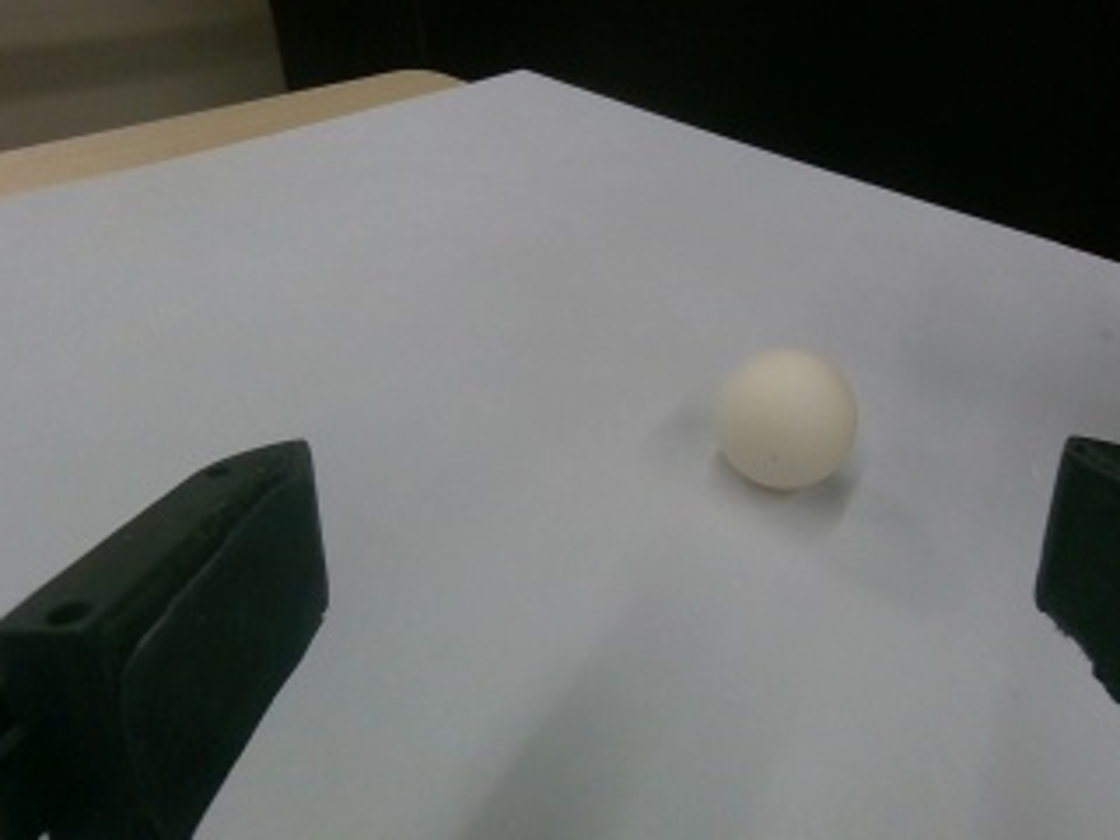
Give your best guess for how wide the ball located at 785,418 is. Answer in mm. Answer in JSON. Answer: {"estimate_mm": 39}
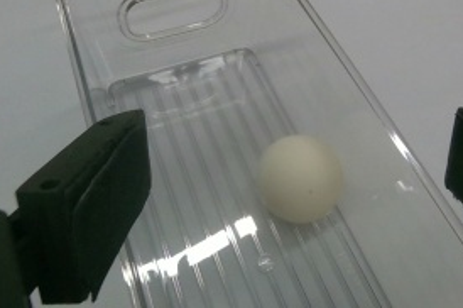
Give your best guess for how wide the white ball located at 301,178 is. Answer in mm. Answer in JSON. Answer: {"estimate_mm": 37}
